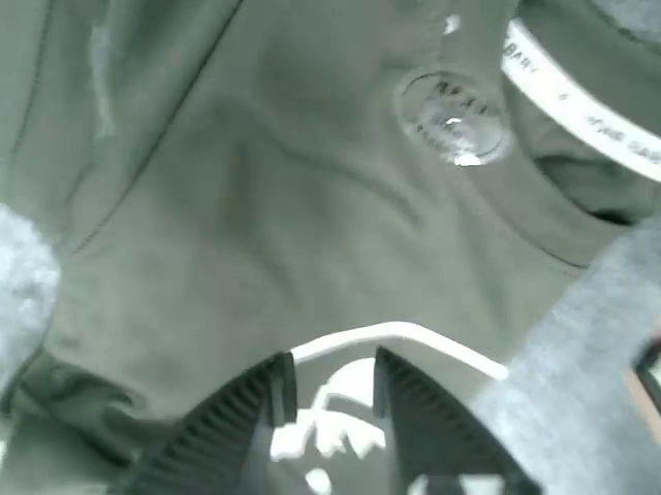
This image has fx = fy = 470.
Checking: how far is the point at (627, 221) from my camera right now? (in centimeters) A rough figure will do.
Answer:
14 centimeters
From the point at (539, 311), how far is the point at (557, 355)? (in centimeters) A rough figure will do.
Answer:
2 centimeters
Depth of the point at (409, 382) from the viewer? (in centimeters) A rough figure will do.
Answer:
10 centimeters
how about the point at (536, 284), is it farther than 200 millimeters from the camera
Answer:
no
